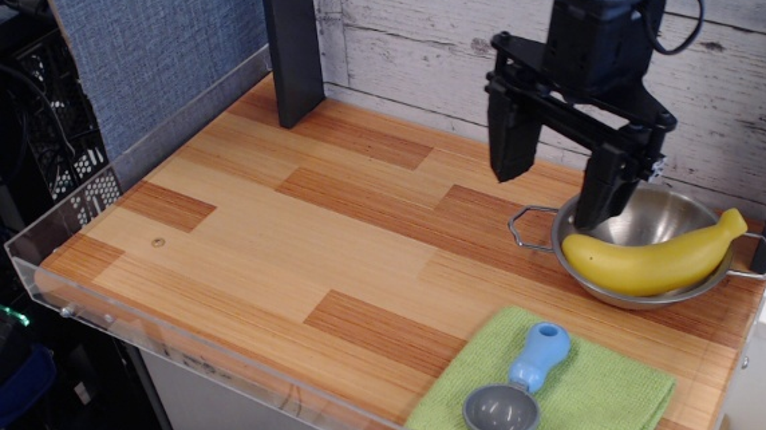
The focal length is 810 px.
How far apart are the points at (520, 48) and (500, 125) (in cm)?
3.7
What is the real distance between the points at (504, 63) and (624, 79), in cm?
6.1
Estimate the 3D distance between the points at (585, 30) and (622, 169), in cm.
6.2
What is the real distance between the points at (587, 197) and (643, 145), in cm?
3.4
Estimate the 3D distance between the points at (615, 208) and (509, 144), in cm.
6.1
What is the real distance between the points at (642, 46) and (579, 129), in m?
0.04
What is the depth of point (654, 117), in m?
0.34
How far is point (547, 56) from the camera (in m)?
0.36
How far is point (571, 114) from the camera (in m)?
0.38
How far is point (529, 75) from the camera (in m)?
0.39
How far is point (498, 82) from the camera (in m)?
0.39
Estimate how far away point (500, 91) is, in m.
0.39
